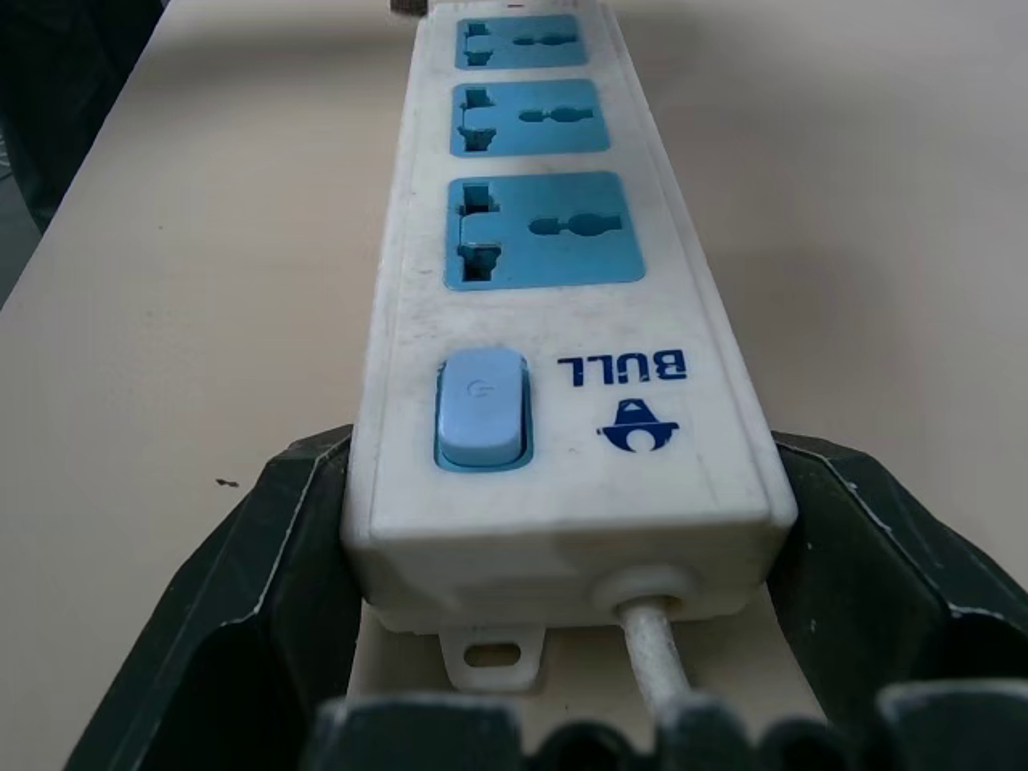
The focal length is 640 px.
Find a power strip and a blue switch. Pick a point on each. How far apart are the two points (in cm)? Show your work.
Power strip: at (566, 461), depth ~ 7.6 cm
Blue switch: at (479, 421), depth ~ 7.7 cm
Gap across the image ~ 1.1 cm
Depth gap = 7.7 - 7.6 = 0.1 cm
Total distance = sqrt(gap across the image**2 + depth gap**2) = sqrt(1.1**2 + 0.1**2) = 1.1 cm
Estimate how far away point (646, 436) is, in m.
0.078
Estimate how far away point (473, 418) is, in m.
0.077
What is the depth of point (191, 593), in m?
0.060
